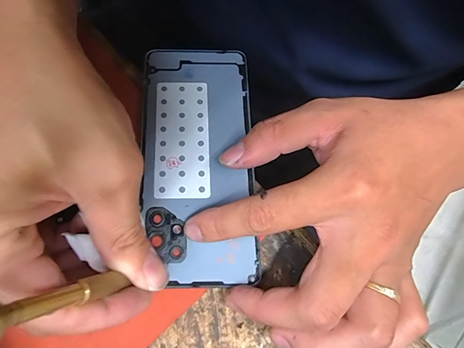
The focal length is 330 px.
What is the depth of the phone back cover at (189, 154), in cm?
21.2
